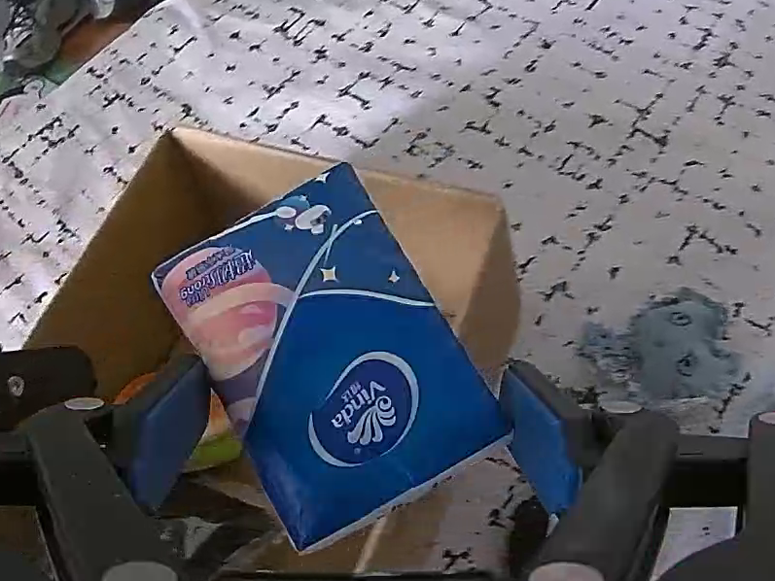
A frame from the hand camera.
Which 3D move takes the blue Vinda tissue pack at pixel (x=352, y=395) to the box at pixel (x=195, y=181), stated as camera left/right, up/down and forward/back distances? (in mm)
left by 73 mm / up by 43 mm / forward by 205 mm
if the fingers only open to 90 mm, is the blue Vinda tissue pack narrow enough for them?
yes
